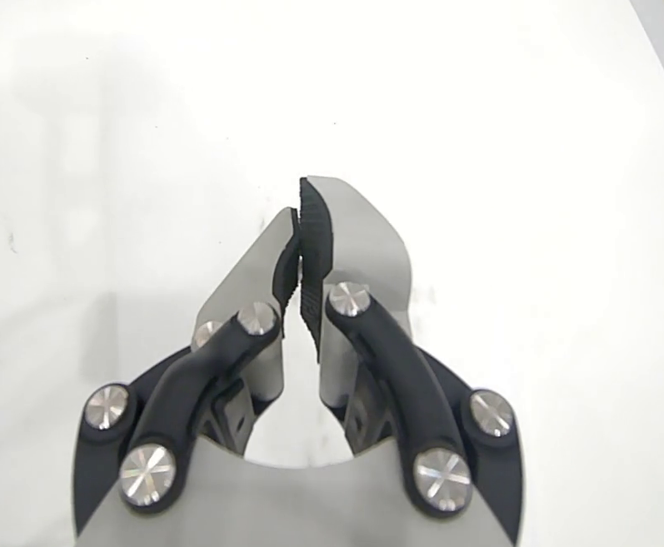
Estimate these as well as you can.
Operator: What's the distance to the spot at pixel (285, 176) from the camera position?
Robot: The camera is 20.0 cm from the spot at pixel (285, 176).
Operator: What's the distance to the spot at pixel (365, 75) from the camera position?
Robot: The camera is 21.7 cm from the spot at pixel (365, 75).
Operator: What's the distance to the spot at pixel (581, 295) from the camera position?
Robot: The camera is 24.3 cm from the spot at pixel (581, 295).
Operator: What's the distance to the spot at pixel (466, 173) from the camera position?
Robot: The camera is 22.9 cm from the spot at pixel (466, 173).
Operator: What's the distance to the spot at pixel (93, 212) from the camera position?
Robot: The camera is 17.6 cm from the spot at pixel (93, 212).
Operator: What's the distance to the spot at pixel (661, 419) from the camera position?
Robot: The camera is 25.3 cm from the spot at pixel (661, 419).
